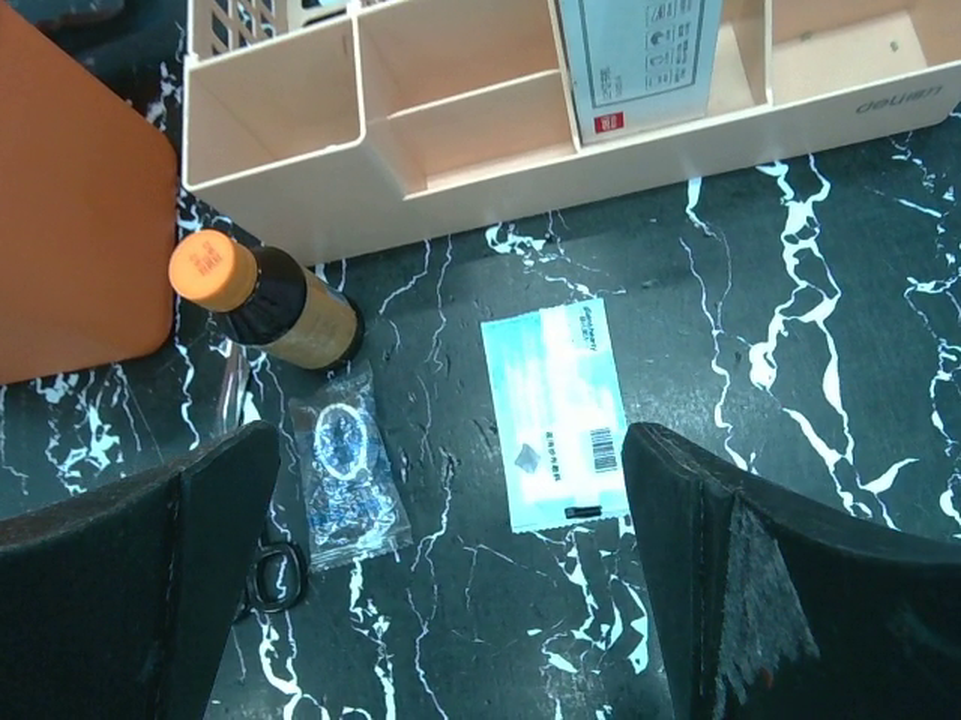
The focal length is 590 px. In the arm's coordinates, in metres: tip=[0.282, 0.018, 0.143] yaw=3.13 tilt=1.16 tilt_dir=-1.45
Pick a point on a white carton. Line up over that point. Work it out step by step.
White carton: at (638, 53)
Spot straight below the gripper: (538, 472)
Offset right in the image ≈ 0.056 m
Offset up in the image ≈ 0.144 m
Image right, in the arm's axes = (cos(yaw), sin(yaw)) = (cos(3.13), sin(3.13)) = (-1.000, 0.012)
Image up, in the arm's axes = (-sin(yaw), cos(yaw)) = (-0.012, -1.000)
Move = offset right × image right + offset up × image up = 0.056 × (-1.000, 0.012) + 0.144 × (-0.012, -1.000) = (-0.058, -0.143) m
Goal = tip + move = (0.282, 0.018) + (-0.058, -0.143) = (0.224, -0.125) m
Distance to move = √((-0.058)² + (-0.143)²) = 0.154 m
Lined up already (within 0.02 m)? 0.154 ≥ 0.02, so no
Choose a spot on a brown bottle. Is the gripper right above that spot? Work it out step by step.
Brown bottle: at (272, 306)
Spot straight below the gripper: (538, 472)
Offset right in the image ≈ -0.097 m
Offset up in the image ≈ 0.064 m
Image right, in the arm's axes = (cos(yaw), sin(yaw)) = (cos(3.13), sin(3.13)) = (-1.000, 0.012)
Image up, in the arm's axes = (-sin(yaw), cos(yaw)) = (-0.012, -1.000)
Move = offset right × image right + offset up × image up = -0.097 × (-1.000, 0.012) + 0.064 × (-0.012, -1.000) = (0.096, -0.065) m
Goal = tip + move = (0.282, 0.018) + (0.096, -0.065) = (0.378, -0.047) m
Distance to move = √(0.096² + (-0.065)²) = 0.116 m
Lined up (within 0.02 m)? 0.116 ≥ 0.02, so no
